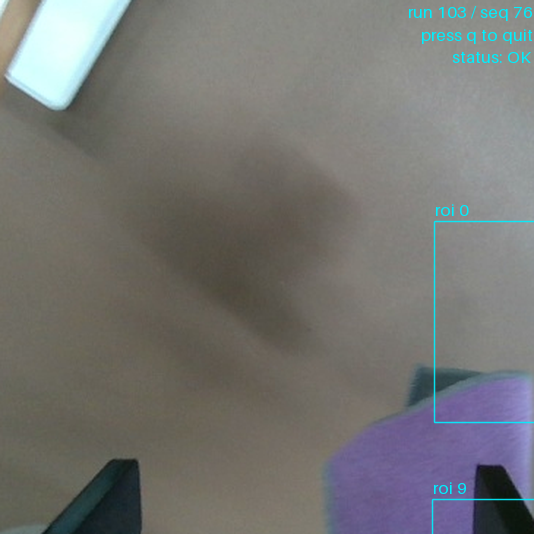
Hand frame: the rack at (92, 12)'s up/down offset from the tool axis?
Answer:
up by 21.9 cm
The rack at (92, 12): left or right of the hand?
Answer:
left
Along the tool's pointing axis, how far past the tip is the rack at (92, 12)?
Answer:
22.2 cm
